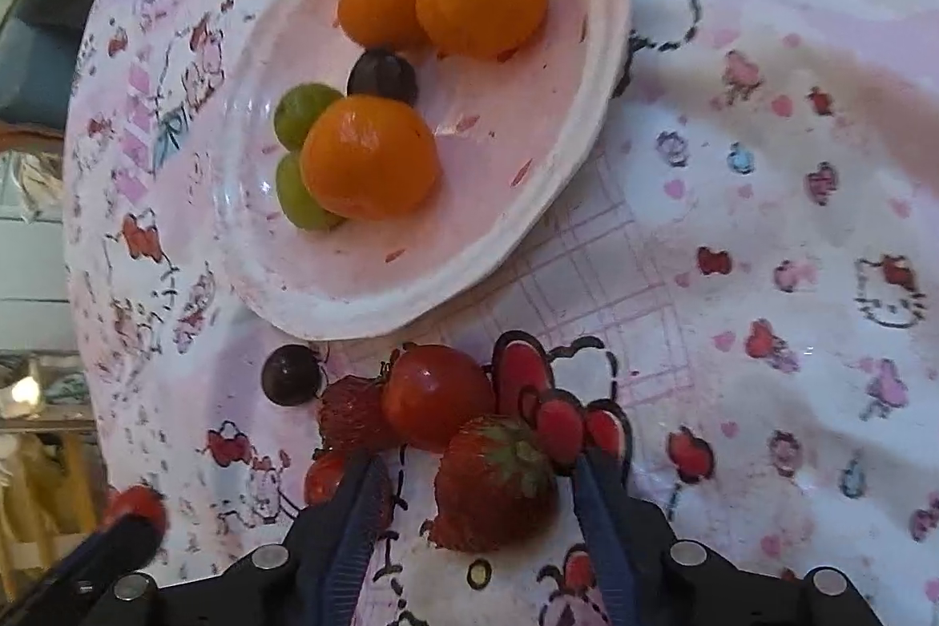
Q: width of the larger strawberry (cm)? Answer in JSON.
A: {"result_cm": 3.0}
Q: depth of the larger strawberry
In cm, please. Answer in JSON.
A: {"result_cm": 11.4}
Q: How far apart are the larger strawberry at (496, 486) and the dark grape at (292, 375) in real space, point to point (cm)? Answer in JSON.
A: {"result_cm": 10.4}
